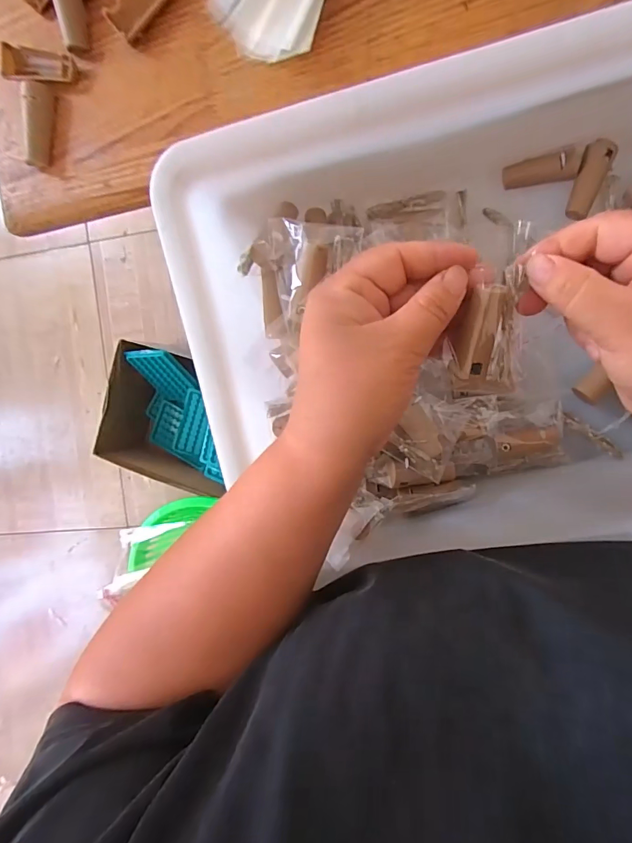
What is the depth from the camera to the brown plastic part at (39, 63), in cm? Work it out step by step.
Edges: (0, 59), (78, 74)
Physical size parallel to the image plane ≈ 5.4 cm
Apparent size = sqrt((78 - 0)^2 + (74 - 59)^2) = 79 px
Focal length ≈ 430 px
Distance from the camera = focal length * physical size / apparent size = 430 * 5.4 / 79 = 29.4 cm
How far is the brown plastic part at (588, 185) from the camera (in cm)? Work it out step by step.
Edges: (603, 138), (576, 221)
Physical size parallel to the image plane ≈ 6.3 cm
Apparent size = sqrt((603 - 576)^2 + (221 - 138)^2) = 87 px
Distance from the camera = focal length * physical size / apparent size = 430 * 6.3 / 87 = 31.1 cm
